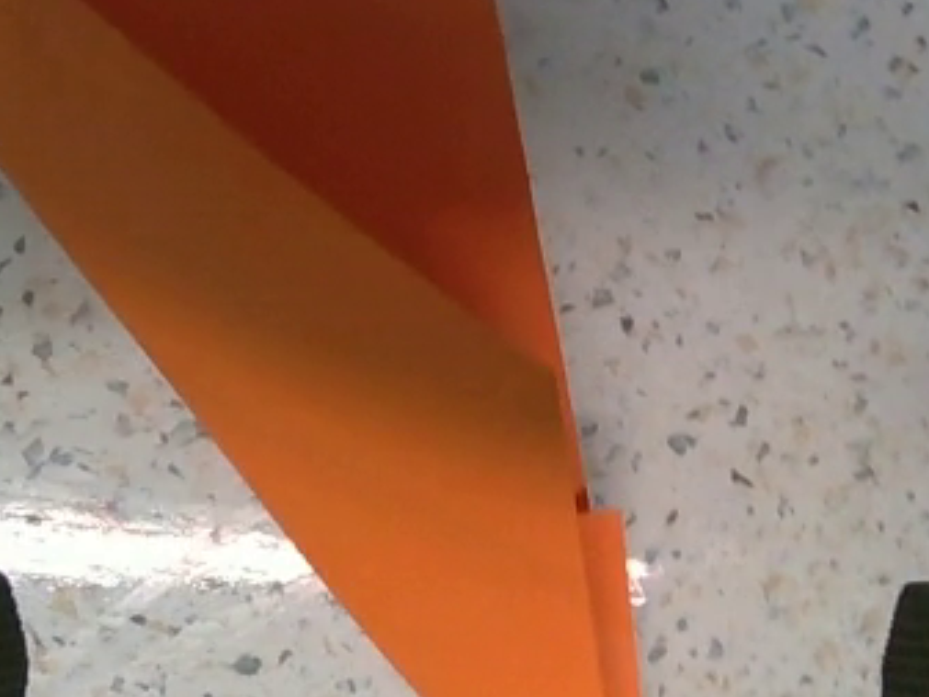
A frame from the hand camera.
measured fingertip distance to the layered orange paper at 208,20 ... 8 centimeters.
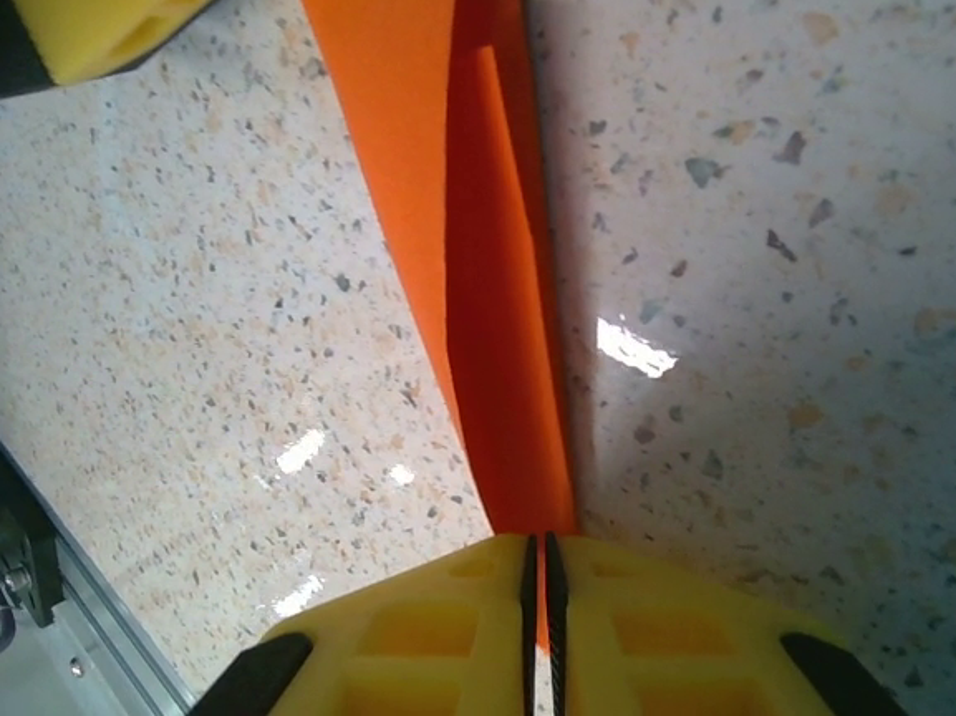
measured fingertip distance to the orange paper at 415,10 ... 8 centimeters.
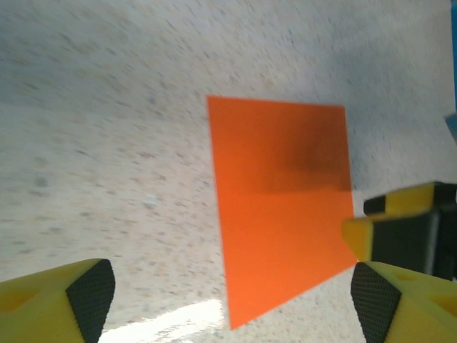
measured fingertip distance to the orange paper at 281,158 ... 19 centimeters.
